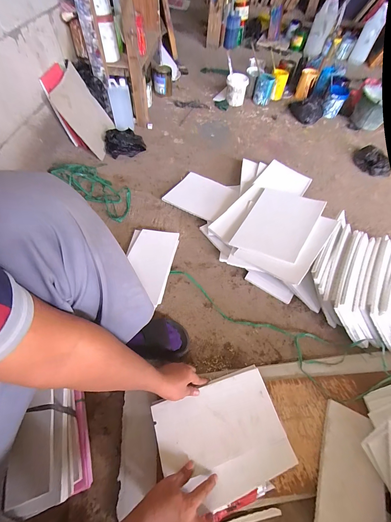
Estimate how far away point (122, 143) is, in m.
1.075
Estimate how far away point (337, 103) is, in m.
1.262
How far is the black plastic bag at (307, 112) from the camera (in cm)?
135.7
